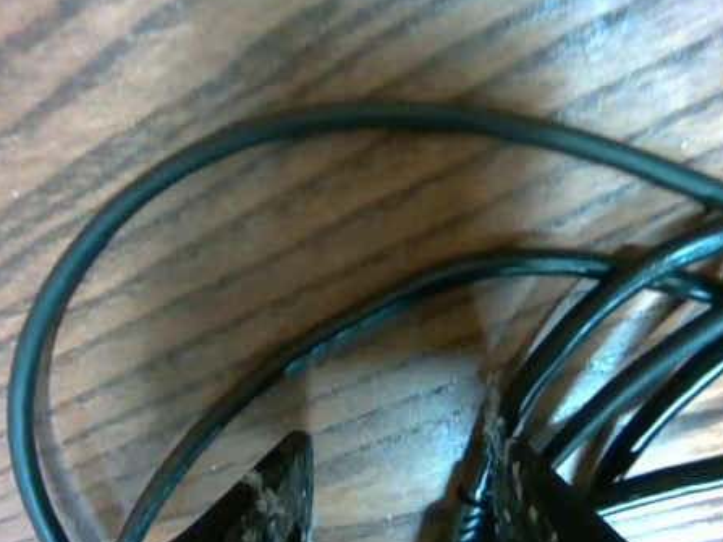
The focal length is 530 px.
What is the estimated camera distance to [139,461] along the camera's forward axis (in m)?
0.109

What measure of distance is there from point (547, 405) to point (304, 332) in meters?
0.046

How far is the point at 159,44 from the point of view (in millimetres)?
82

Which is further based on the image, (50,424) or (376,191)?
(50,424)

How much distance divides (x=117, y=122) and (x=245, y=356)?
44 millimetres

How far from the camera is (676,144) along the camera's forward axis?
7.6 centimetres

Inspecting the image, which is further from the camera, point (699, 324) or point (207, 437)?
point (207, 437)

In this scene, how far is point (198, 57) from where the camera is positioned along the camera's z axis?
8.1cm

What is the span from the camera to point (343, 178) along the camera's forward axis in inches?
3.34

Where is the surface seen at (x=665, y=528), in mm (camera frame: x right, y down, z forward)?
(62, 52, 100)

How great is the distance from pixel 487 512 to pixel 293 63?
8.8 centimetres

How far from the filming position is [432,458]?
0.331ft

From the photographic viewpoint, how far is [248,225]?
0.089 m

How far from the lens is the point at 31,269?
0.319 feet

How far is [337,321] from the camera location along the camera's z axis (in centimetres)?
9.3

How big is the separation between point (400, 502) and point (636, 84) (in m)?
0.087

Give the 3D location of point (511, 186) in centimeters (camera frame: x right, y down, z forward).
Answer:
(2.4, -1.3, 8.2)

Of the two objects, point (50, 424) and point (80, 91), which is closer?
point (80, 91)

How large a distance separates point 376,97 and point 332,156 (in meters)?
0.011

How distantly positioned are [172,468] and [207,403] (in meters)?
0.017

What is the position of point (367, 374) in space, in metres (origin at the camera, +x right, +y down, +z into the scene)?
(0.001, 0.019, 0.096)
